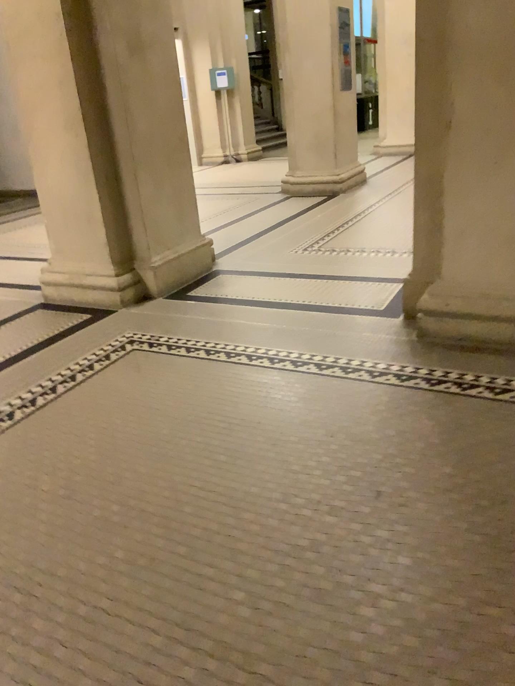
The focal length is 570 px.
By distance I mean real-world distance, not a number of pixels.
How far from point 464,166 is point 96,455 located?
201cm

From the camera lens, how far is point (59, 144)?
3619 millimetres

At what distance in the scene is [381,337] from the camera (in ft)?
9.45

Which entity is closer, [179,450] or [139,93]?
[179,450]

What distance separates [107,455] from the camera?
2150mm

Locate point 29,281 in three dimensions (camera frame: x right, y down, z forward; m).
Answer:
(-1.79, -0.43, 4.51)

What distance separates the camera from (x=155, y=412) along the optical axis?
95.3 inches

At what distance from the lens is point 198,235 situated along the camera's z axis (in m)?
4.29

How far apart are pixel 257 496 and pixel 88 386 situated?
1.25 metres

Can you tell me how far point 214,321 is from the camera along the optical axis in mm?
3346

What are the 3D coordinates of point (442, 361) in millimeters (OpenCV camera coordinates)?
(840, 119, 2578)

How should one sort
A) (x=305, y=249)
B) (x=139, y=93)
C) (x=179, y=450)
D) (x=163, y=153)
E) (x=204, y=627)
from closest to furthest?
(x=204, y=627) < (x=179, y=450) < (x=139, y=93) < (x=163, y=153) < (x=305, y=249)

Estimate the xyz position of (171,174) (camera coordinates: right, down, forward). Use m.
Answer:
(-0.58, -1.10, 3.90)

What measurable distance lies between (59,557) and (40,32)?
3063 mm

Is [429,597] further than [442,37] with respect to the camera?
No

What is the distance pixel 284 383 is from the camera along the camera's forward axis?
99.9 inches

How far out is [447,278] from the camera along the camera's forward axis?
9.23ft

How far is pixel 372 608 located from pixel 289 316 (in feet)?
6.74

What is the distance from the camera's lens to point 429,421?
214cm

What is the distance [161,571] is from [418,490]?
812mm

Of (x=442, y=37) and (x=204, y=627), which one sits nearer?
(x=204, y=627)

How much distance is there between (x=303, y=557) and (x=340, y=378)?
41.9 inches

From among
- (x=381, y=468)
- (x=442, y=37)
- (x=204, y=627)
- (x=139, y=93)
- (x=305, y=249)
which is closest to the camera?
(x=204, y=627)
